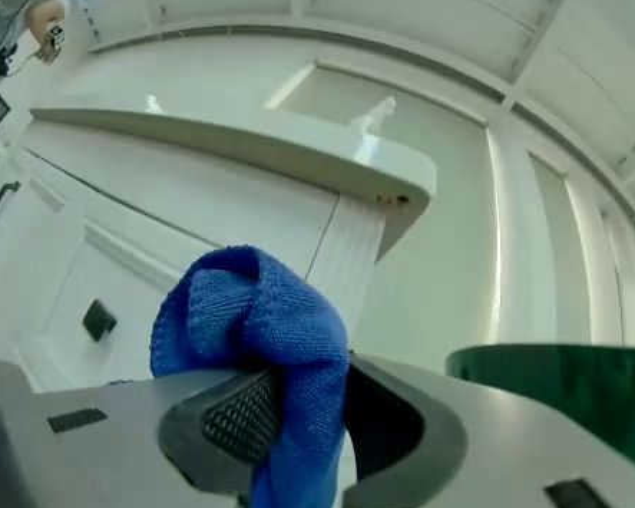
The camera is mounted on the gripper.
Seen from the camera, the spot at <384, 147> lies at a depth of 19 centimeters.
In camera coordinates, the spot at <502, 124> has a depth of 126 centimeters.
The spot at <346, 286> sits 18 centimeters from the camera.
In the real scene, the spot at <384, 147> and the spot at <346, 286> are separated by 13 centimeters, point to point.
Seen from the camera, of the spot at <470, 260> and the spot at <217, 177> the further one is the spot at <470, 260>.
The distance between the camera and the spot at <386, 171> comes out to 17 centimeters.
